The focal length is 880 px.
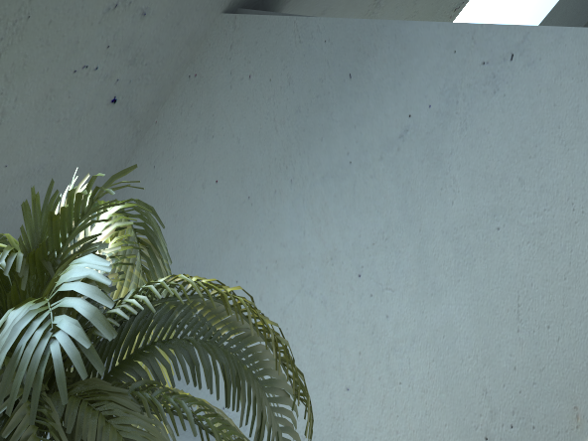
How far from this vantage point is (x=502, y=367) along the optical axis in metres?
2.05

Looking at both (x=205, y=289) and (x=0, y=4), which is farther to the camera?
(x=0, y=4)

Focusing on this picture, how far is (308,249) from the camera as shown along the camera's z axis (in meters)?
2.40

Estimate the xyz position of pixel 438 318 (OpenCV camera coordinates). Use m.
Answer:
(0.35, 0.24, 2.15)

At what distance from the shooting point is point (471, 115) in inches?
80.9

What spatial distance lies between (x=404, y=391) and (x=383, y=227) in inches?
16.4

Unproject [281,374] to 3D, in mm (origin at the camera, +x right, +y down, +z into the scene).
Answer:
(-22, 284, 1639)

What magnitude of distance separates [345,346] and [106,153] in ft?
3.24

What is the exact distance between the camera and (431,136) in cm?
213

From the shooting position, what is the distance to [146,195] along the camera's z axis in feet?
9.22

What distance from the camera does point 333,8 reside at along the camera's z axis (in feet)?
8.03

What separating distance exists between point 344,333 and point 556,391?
598 millimetres

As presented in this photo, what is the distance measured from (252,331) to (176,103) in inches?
53.9

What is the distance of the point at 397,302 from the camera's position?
222 cm

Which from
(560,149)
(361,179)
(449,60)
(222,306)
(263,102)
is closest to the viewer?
(222,306)

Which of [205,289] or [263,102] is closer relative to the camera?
[205,289]

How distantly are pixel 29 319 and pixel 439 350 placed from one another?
122 centimetres

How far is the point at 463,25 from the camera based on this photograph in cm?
206

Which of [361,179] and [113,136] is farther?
[113,136]

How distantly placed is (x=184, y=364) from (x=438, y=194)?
0.86 metres

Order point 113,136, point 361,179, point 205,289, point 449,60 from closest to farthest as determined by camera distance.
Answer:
point 205,289 < point 449,60 < point 361,179 < point 113,136

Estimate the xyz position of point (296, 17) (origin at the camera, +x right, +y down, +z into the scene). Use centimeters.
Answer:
(1, -55, 238)

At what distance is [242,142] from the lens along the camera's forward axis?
2.53 m
